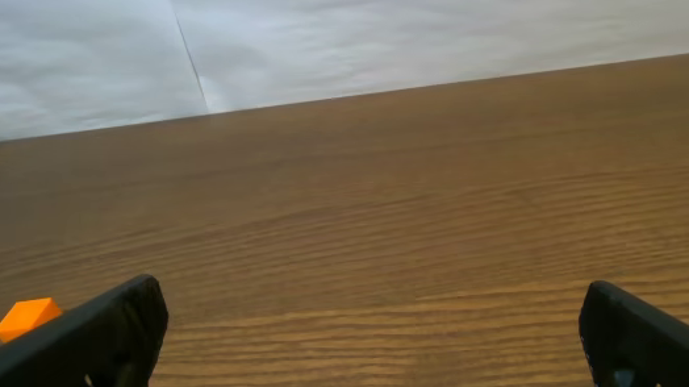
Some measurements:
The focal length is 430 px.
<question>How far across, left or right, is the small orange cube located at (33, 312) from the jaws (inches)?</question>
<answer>Left: 9.7 in</answer>
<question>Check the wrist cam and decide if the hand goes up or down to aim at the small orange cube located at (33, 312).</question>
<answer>Down</answer>
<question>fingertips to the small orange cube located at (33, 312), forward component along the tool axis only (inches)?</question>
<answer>~5.7 in</answer>
